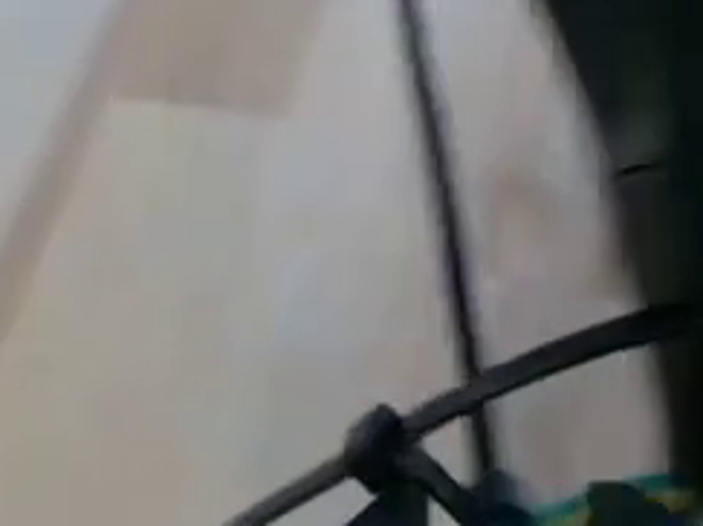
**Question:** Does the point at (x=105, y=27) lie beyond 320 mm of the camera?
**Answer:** nope

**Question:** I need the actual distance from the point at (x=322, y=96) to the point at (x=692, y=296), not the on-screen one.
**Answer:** approximately 137 mm

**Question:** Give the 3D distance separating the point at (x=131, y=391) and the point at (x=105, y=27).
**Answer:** approximately 94 mm

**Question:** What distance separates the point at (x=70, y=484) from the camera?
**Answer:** approximately 171 mm

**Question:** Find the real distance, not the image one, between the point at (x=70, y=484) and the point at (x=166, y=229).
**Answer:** approximately 56 mm

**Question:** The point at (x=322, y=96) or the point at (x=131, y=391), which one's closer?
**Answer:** the point at (x=131, y=391)

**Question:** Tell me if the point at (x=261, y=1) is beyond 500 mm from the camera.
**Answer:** nope

